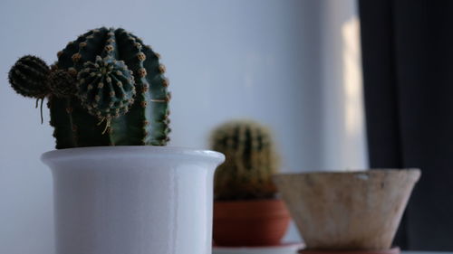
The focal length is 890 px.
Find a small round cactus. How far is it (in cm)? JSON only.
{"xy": [245, 161], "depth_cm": 90.1}
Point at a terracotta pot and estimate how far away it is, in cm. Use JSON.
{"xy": [348, 207], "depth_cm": 80.8}
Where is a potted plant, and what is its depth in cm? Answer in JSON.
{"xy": [246, 187], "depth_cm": 89.8}
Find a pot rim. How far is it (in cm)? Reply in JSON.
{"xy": [131, 153], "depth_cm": 59.6}
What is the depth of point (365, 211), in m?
0.81
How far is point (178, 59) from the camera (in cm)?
95.8
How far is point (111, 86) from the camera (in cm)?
57.7
